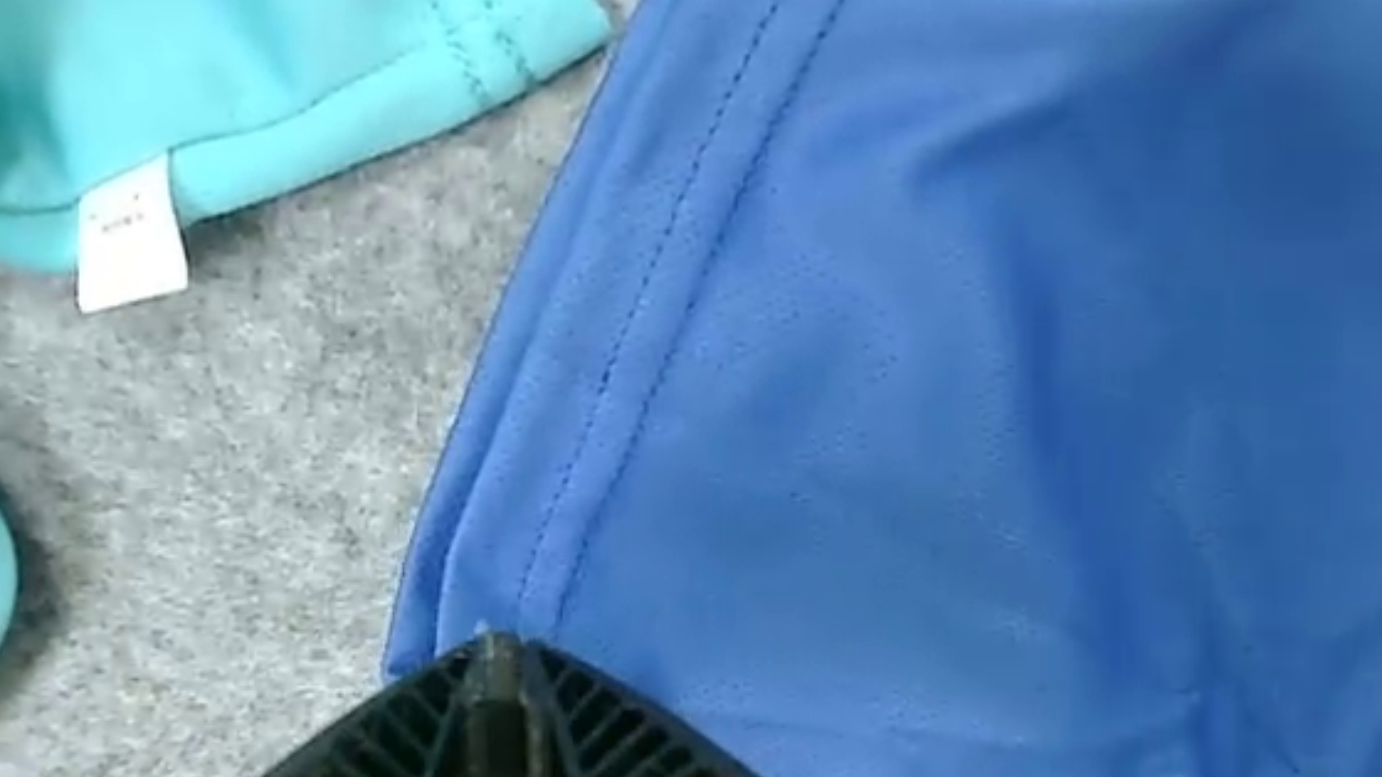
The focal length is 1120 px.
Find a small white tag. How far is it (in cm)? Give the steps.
Location: (132, 238)
Opposite edges: (81, 242), (175, 224)
Size in pixels = √((175 − 81)² + (242 − 224)²) = 96 px
Actual size ≈ 1.3 cm
Distance = focal length × actual size / size in pixels = 1120 × 1.3 / 96 = 15.2 cm
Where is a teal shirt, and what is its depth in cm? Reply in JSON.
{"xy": [176, 18], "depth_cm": 14.8}
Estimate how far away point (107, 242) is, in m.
0.143
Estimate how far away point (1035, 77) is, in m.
0.135
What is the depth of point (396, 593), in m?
0.170
